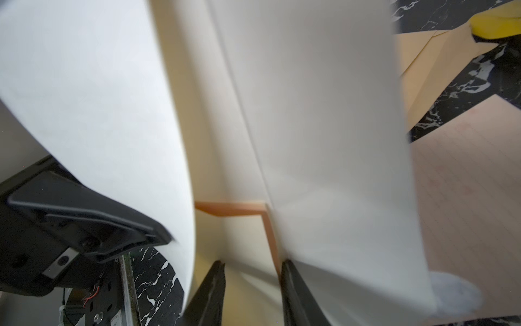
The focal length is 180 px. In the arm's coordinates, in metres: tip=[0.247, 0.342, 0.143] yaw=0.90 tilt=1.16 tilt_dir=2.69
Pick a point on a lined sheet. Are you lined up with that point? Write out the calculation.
Lined sheet: at (467, 156)
Going straight down, the gripper lands at: (309, 291)
Offset right in the image ≈ 0.174 m
Offset up in the image ≈ 0.100 m
Image right, in the arm's axes = (cos(yaw), sin(yaw)) = (cos(0.90), sin(0.90)) = (0.622, 0.783)
Image up, in the arm's axes = (-sin(yaw), cos(yaw)) = (-0.783, 0.622)
Move = offset right × image right + offset up × image up = 0.174 × (0.622, 0.783) + 0.100 × (-0.783, 0.622) = (0.030, 0.198) m
Goal = tip + move = (0.247, 0.342) + (0.030, 0.198) = (0.277, 0.540) m
Length of the move = √(0.030² + 0.198²) = 0.200 m
Lined up (within 0.02 m)? 0.200 ≥ 0.02, so no
